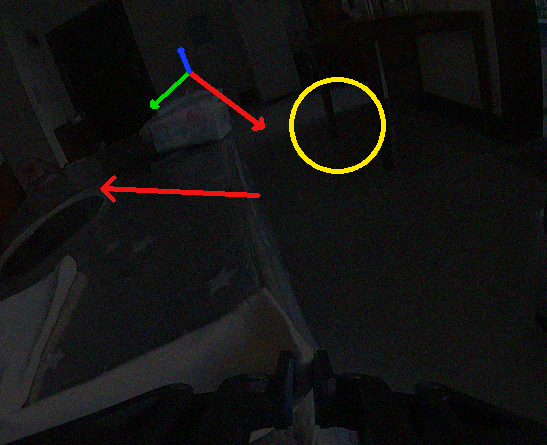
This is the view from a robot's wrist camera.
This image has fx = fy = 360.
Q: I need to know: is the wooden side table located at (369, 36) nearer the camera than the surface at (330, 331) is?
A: Nope
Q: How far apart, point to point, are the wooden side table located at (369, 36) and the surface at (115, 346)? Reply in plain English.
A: The Euclidean distance from the wooden side table located at (369, 36) to the surface at (115, 346) measures 1.61 m.
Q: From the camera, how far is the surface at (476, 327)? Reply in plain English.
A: The surface at (476, 327) has a depth from the camera of 0.84 m.
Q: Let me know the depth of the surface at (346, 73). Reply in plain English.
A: The surface at (346, 73) lies at roughly 3.64 m from the camera.
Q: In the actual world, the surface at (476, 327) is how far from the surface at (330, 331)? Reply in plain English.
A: The distance from the surface at (476, 327) to the surface at (330, 331) is 0.43 m.
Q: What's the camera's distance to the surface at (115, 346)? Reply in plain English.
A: From the viewpoint of this photo, the surface at (115, 346) is 0.22 m away.
